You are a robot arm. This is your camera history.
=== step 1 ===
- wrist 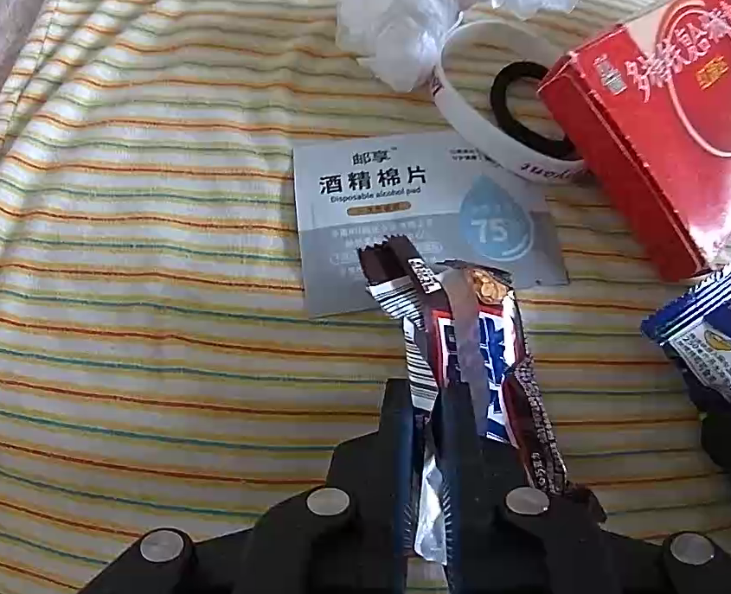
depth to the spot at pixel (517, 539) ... 73 mm
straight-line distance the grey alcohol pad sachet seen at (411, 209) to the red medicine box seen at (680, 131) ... 91 mm
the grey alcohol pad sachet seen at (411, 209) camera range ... 156 mm
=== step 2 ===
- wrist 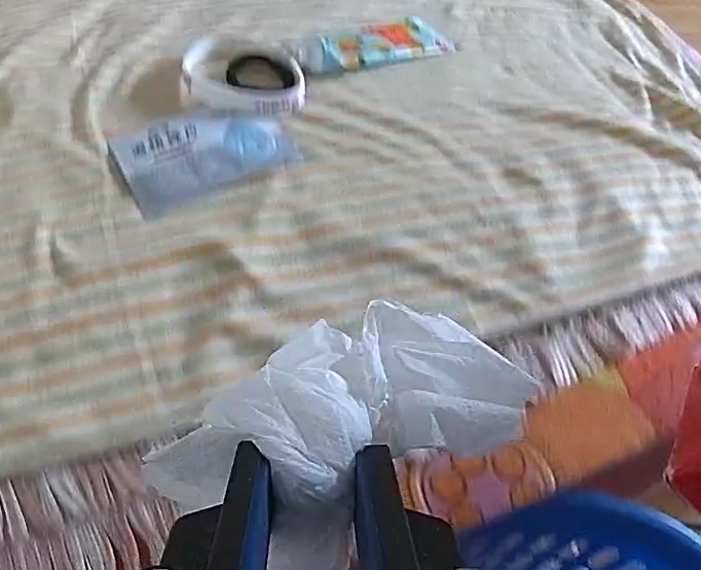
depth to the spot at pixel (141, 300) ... 231 mm
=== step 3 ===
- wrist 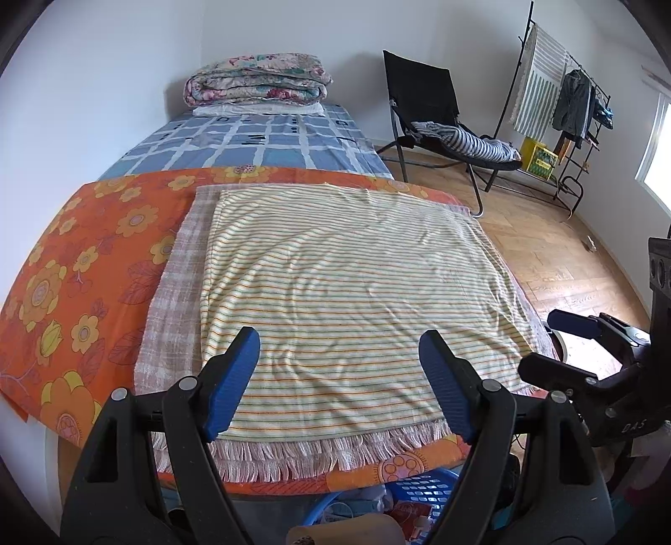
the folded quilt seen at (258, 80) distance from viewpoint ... 984 mm
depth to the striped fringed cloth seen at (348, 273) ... 384 mm
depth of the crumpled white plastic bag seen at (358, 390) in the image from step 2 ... 127 mm
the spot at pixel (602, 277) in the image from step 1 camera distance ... 154 mm
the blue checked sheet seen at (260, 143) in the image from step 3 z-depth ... 793 mm
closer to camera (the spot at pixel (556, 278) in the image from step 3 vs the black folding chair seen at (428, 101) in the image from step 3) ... The spot at pixel (556, 278) in the image from step 3
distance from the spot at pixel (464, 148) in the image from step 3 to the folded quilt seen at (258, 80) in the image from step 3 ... 1005 mm
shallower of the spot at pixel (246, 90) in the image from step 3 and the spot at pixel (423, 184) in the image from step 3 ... The spot at pixel (246, 90) in the image from step 3
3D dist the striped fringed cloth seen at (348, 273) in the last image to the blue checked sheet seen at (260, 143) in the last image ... 656 mm
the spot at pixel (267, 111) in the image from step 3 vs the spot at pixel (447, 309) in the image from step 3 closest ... The spot at pixel (447, 309) in the image from step 3
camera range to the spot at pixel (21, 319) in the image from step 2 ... 218 mm
